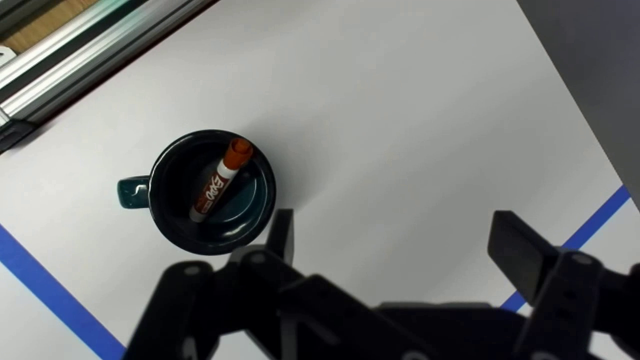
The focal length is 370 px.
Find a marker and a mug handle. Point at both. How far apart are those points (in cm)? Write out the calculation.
Marker: pixel (219, 182), depth: about 31.7 cm
Mug handle: pixel (134, 192), depth: about 30.4 cm
Offset in the image plane: about 6.7 cm
Depth offset = 31.7 - 30.4 = 1.3 cm
Total distance = sqrt(offset in the image plane^2 + depth offset^2) = sqrt(6.7^2 + 1.3^2) = 6.8 cm
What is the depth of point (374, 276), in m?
0.44
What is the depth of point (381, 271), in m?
0.44
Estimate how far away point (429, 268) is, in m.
0.46
